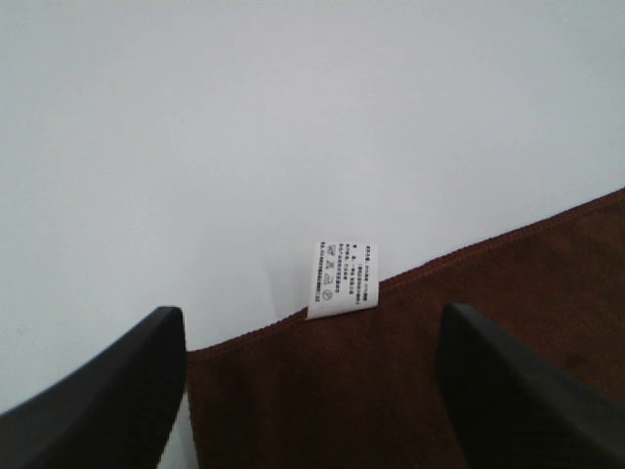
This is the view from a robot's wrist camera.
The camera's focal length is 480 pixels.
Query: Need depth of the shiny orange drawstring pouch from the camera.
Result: I can't see the shiny orange drawstring pouch here.
Query: Where along the depth axis is the spot at pixel <146, 312>, counting from the camera?
Result: 210 millimeters.
Query: Where in the image can you see the white tag?
Result: <341, 279>
